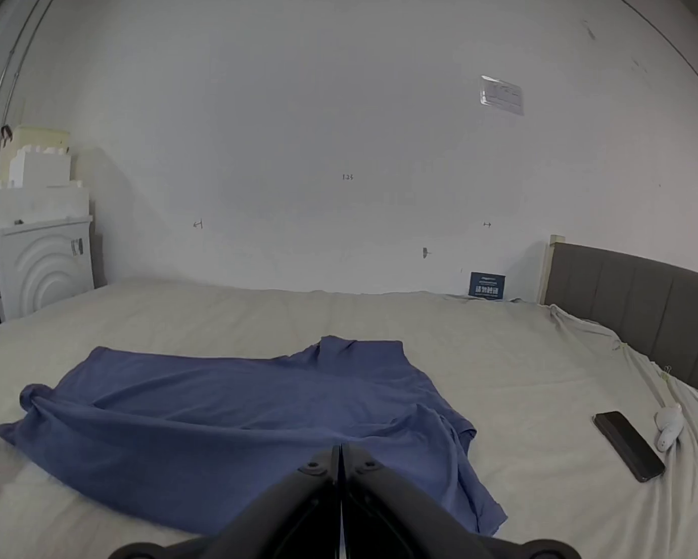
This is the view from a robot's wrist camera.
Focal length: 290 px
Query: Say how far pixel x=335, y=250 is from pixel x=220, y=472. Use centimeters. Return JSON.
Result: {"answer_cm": 100.9}
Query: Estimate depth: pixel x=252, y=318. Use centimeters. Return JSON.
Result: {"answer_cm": 73.7}
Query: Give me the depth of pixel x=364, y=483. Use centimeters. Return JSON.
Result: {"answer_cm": 6.9}
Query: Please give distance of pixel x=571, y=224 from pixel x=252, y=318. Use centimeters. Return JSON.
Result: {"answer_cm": 149.1}
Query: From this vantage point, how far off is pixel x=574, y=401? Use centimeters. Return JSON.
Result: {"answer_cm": 38.9}
